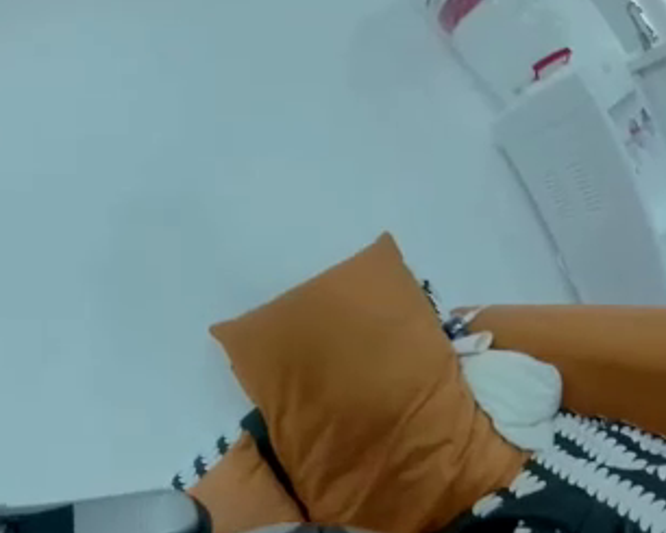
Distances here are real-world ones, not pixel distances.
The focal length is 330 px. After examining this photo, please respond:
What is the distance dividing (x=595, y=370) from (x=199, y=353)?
70.9cm

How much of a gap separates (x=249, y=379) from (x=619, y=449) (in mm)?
606

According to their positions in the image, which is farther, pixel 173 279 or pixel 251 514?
pixel 173 279

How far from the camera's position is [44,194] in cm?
60.4

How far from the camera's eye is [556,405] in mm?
439

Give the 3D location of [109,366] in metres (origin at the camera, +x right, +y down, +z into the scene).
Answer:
(-0.478, 0.188, 0.590)

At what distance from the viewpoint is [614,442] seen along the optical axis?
0.338 metres

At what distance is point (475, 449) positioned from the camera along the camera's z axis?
43.9 cm

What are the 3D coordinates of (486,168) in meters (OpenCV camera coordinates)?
(0.402, -0.275, 0.861)

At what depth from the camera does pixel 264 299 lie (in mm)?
685

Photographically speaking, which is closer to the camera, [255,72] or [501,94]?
[255,72]

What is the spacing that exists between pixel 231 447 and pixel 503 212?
87.5 centimetres

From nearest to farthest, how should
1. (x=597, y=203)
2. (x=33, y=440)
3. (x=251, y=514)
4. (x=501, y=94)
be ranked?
(x=251, y=514) → (x=33, y=440) → (x=597, y=203) → (x=501, y=94)

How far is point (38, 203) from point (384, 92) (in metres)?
0.837

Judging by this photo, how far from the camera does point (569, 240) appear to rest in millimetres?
816

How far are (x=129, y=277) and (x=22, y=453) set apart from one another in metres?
0.515

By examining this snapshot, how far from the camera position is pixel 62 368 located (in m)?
0.563

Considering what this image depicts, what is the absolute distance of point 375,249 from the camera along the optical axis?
2.165 ft

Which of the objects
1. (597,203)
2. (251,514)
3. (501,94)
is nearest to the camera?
(251,514)

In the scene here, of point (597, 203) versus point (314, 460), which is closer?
point (314, 460)

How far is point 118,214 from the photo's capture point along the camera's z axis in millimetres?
640

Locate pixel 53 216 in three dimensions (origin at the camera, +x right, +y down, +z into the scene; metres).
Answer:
(-0.599, -0.147, 0.604)

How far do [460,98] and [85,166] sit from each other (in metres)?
0.924
